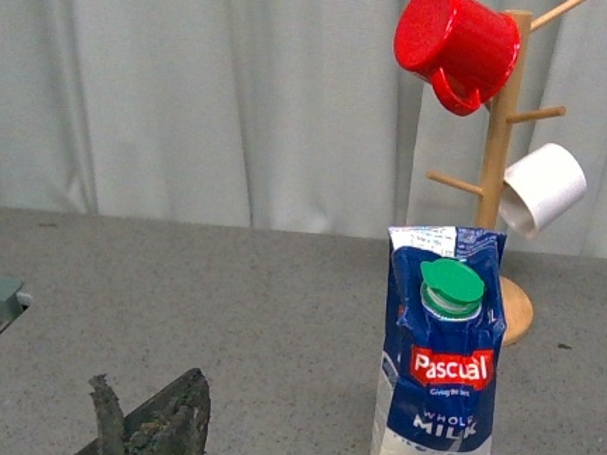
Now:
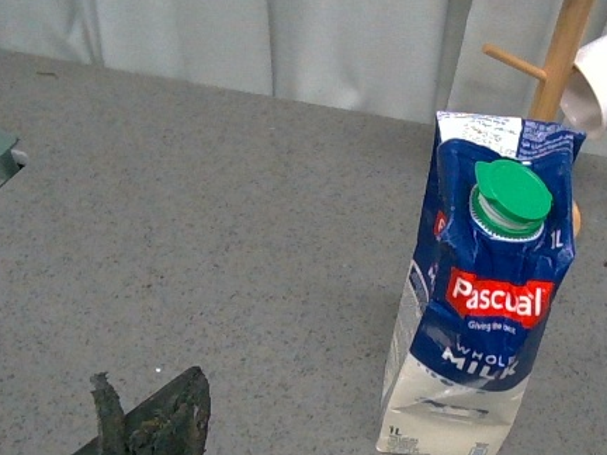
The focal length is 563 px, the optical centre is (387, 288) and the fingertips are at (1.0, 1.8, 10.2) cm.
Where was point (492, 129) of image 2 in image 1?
[433, 237]
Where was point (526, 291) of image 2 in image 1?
[473, 359]
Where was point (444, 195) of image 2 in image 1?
[400, 290]
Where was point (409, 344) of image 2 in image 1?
[386, 419]
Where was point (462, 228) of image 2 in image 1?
[416, 313]
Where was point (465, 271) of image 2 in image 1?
[422, 347]
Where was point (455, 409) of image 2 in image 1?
out of view
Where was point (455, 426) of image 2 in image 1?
out of view
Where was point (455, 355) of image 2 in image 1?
[424, 421]
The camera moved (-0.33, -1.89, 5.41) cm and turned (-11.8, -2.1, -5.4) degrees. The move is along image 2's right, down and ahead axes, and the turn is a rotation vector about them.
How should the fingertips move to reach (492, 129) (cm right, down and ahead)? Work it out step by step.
Same point in image 1: (433, 237)
Lens distortion: small
Without the rotation = (433, 237) rotated by (11.8, 2.1, 5.4) degrees = (467, 122)
Parallax in x = 467 - 492 = -25 px
Pixels from centre = 467 - 387 = 80 px
Depth = (focal length * move right - pixels from centre * move ahead) / parallax = (563 * (-0.33) - 80 * 5.41) / (-25) = (-185.79 - 432.8) / (-25) = -618.59 / (-25) = 24.7 cm
Right of the camera = (x - centre x) * depth / focal length = (492 - 387) * 24.7 / 563 = 4.6 cm
Down from the camera = (y - centre y) * depth / focal length = (129 - 288) * 24.7 / 563 = -7.0 cm
From the fingertips = (right, down, depth) - fingertips = (4.6, -7.0, 24.7) - (1.0, 1.8, 10.2) = (3.6, -8.8, 14.5) cm
If I closed now, would that point be between the fingertips? no
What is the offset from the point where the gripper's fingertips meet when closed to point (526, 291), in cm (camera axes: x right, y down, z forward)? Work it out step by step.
Same point in image 1: (473, 359)
Lens distortion: small
Without the rotation = (473, 359) rotated by (11.8, 2.1, 5.4) degrees = (492, 252)
Parallax in y = 252 - 291 = -39 px
Pixels from centre = 252 - 288 = -36 px
Depth = (focal length * move down - pixels from centre * move ahead) / parallax = (563 * (-1.89) - (-36) * 5.41) / (-39) = (-1064.07 - (-194.76)) / (-39) = -869.31 / (-39) = 22.3 cm
Right of the camera = (x - centre x) * depth / focal length = (526 - 387) * 22.3 / 563 = 5.5 cm
Down from the camera = (y - centre y) * depth / focal length = (291 - 288) * 22.3 / 563 = 0.1 cm
From the fingertips = (right, down, depth) - fingertips = (5.5, 0.1, 22.3) - (1.0, 1.8, 10.2) = (4.5, -1.7, 12.1) cm
If I closed now, would that point be between the fingertips? no
